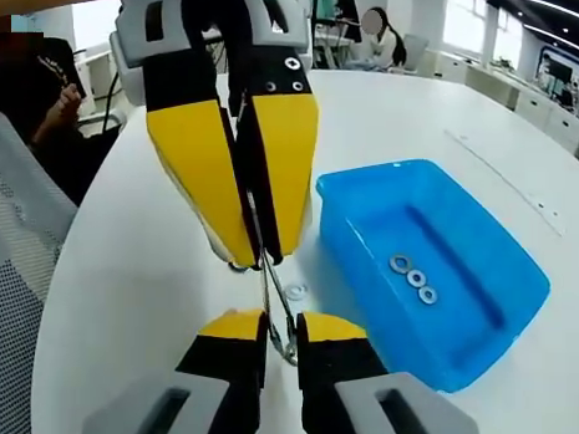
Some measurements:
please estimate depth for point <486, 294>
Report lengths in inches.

6.5 in.

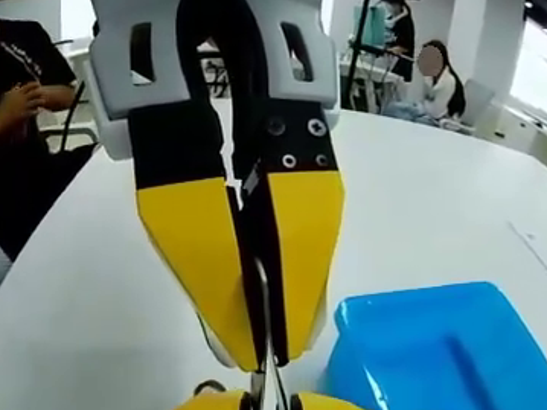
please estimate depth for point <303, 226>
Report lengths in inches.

3.1 in.

